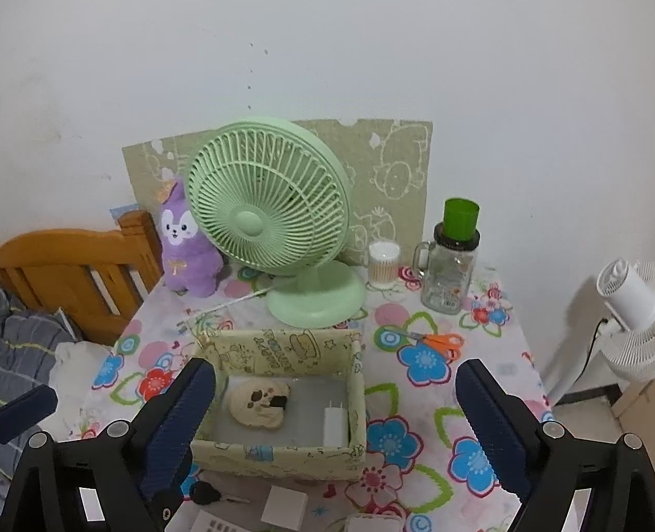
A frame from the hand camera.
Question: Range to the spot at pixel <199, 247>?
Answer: ~55.5 cm

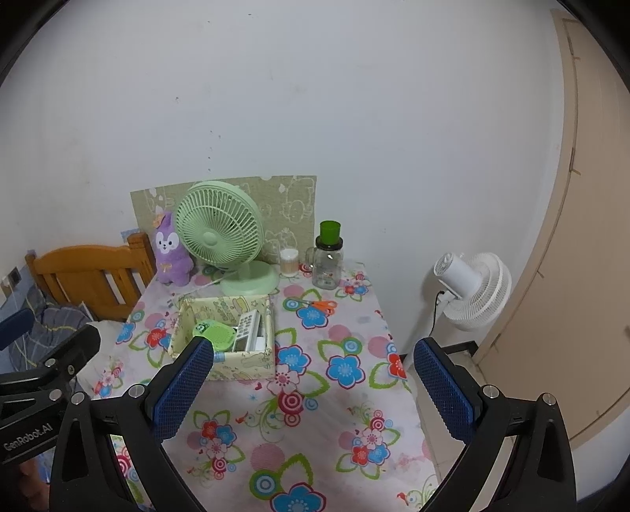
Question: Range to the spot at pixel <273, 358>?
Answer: ~41.3 cm

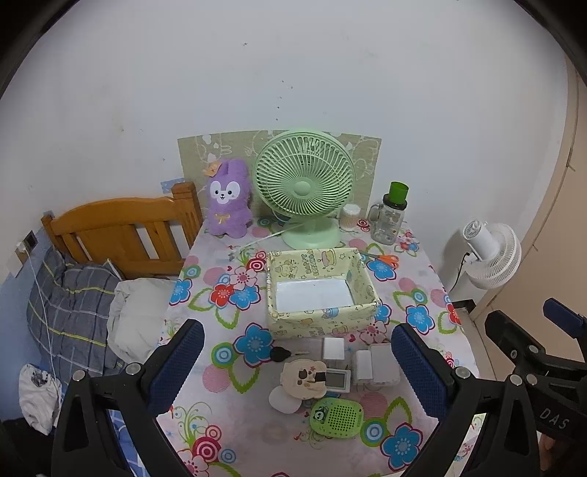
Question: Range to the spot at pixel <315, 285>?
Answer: ~52.3 cm

